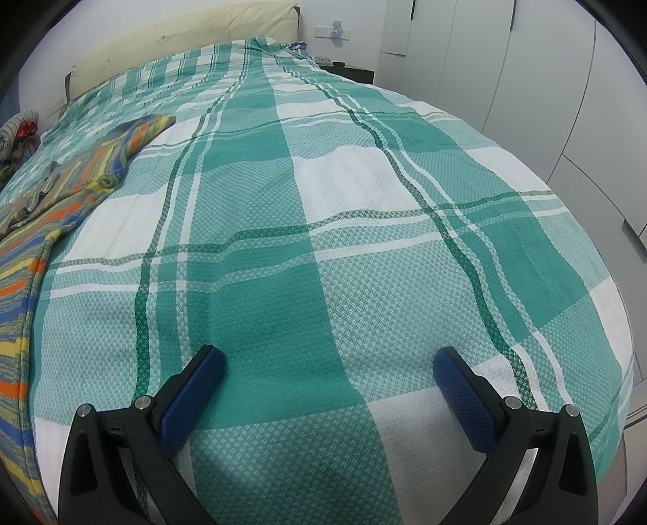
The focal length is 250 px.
### What's the range from the camera to the bed at <323, 225>? Answer in millimeters. Digits only.
119

### From where this photo was taken, how far away is the surface at <481, 239>? Answer in millimeters. Digits only.
121

### How long would a straight line from the surface at <200, 296> to the bed at <323, 225> be? Answer in millimeters. Digits only.
66

### Which one's nearer, the surface at <504, 267> or the surface at <297, 327>?
surface at <297, 327>

### what is distance between the surface at <297, 327> and the surface at <504, 267>
Answer in millimeters. Digits only.
112

### Estimate how far from the lens the surface at <144, 183> is. Answer in millimeters. Digits only.
144

